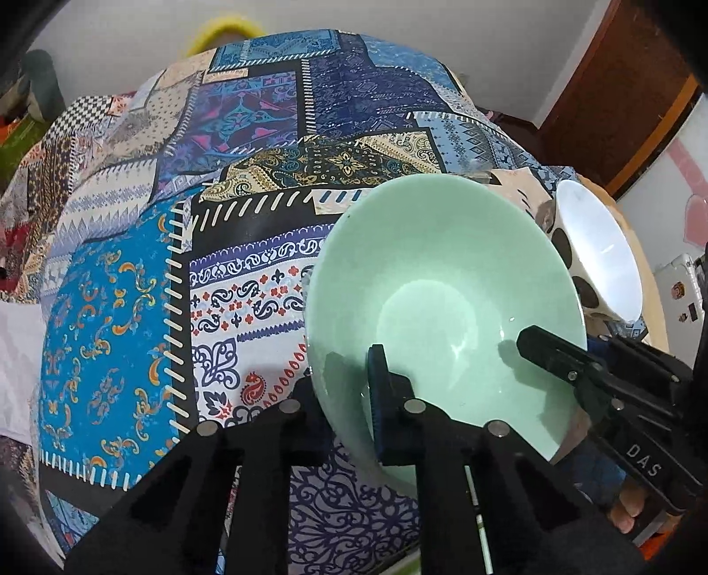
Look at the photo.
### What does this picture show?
It shows a mint green bowl at a black gripper, above a patchwork-patterned cloth.

### camera to the point at <443, 301> distance pls
Round it.
~15 cm

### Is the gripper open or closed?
The gripper is open, with its jaws apart.

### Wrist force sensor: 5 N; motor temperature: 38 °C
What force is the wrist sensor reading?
5 N

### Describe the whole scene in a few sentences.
A mint green bowl is tilted up in front of a surface covered with a colourful patchwork-print cloth, with black gripper parts around it. A white bowl with dark spots on its outside sits on the right. A pale wall and a brown door are in the background.

